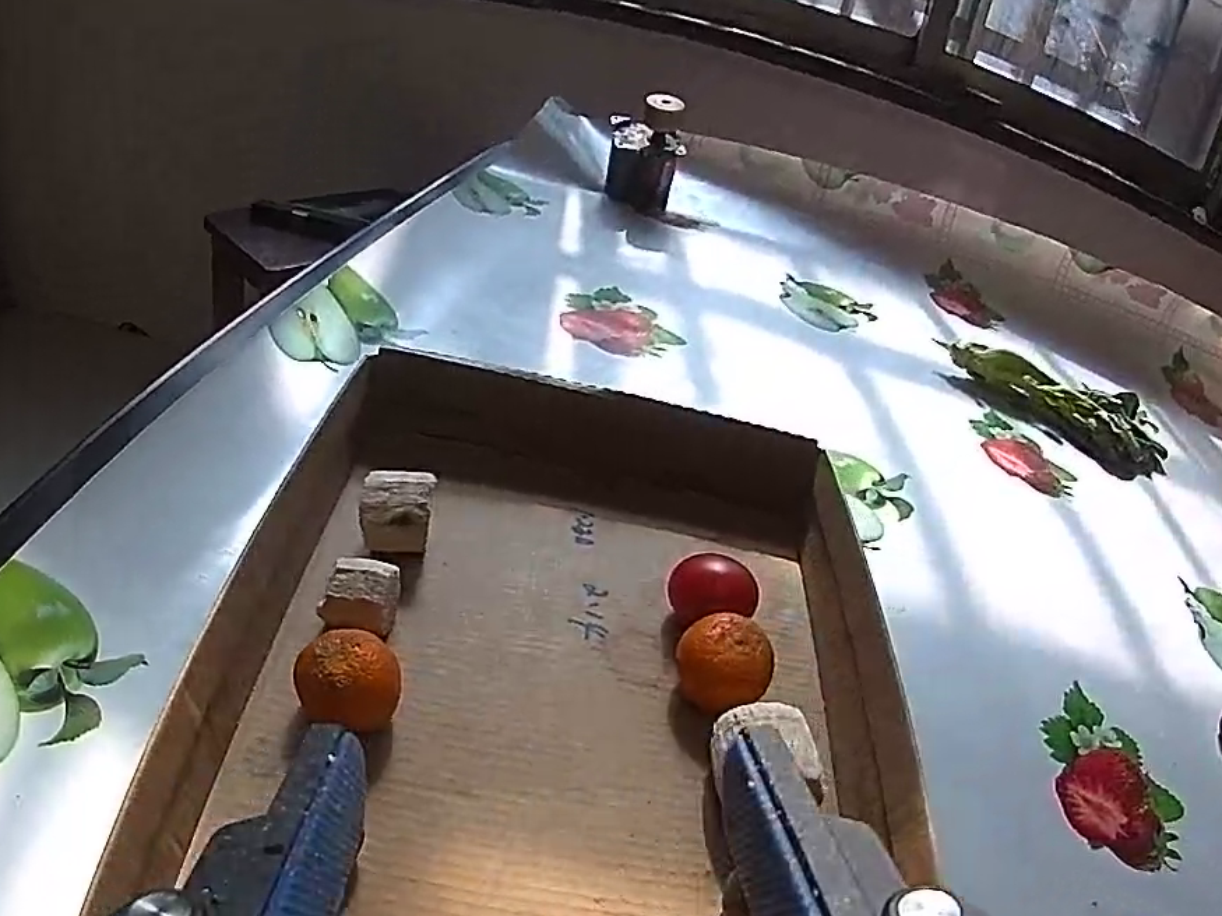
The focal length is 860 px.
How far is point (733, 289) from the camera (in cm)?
57.6
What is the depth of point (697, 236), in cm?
65.6
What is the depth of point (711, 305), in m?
0.547
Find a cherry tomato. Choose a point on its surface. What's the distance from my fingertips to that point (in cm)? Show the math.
Where the fingertips would meet: pixel (542, 743), depth ≈ 13.1 cm
Cherry tomato: pixel (707, 582), depth ≈ 29.4 cm
Ahead = object depth − fingertip depth = 29.4 − 13.1 = 16.3 cm
Right of the fingertips ≈ 5.7 cm
Down from the fingertips ≈ -1.3 cm
Straight-line distance = √(ahead² + right² + down²) = √(16.3² + 5.7² + (-1.3)²) = 17.3 cm
